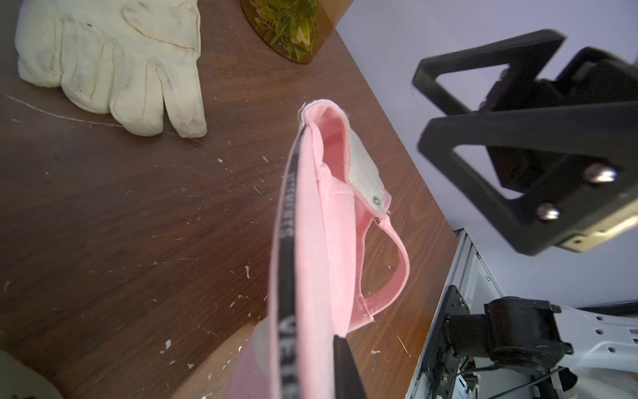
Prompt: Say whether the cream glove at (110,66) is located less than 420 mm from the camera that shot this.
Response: yes

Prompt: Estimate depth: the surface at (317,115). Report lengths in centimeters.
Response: 12.1 cm

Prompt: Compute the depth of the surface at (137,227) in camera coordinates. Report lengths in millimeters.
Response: 191 mm

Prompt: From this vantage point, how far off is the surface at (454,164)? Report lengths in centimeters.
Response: 10.7 cm

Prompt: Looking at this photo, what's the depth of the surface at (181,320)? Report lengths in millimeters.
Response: 188 mm

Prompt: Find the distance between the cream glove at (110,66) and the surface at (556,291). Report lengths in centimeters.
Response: 89.5 cm

